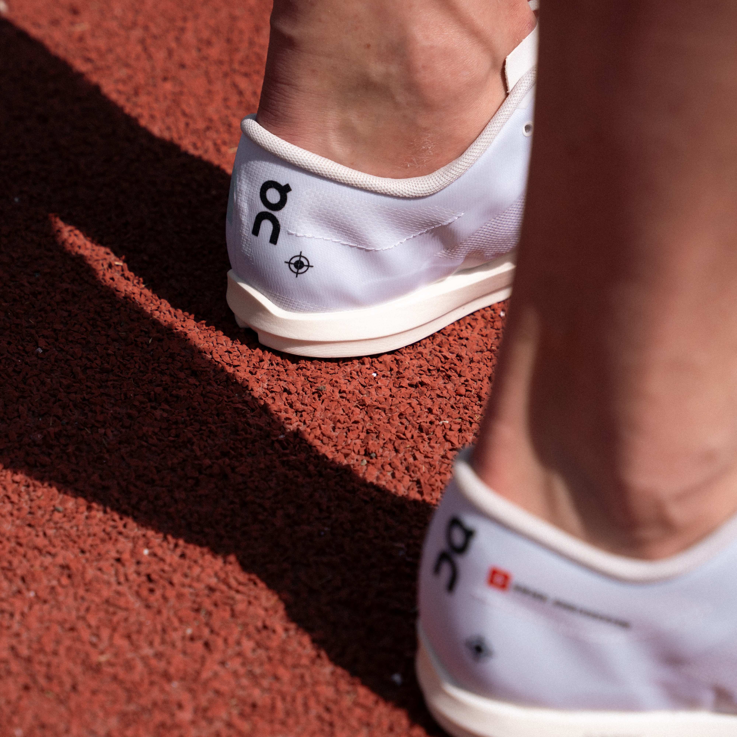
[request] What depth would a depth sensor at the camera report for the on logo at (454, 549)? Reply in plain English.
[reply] Its depth is about 350 millimetres.
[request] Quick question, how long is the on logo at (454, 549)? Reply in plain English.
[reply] I'd say 22 millimetres.
